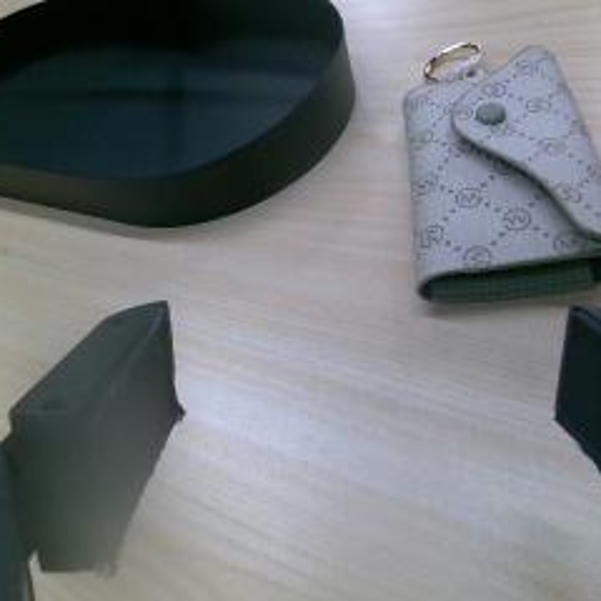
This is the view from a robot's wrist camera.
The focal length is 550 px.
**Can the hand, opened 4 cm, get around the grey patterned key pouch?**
No

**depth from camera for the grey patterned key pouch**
Approx. 16.9 cm

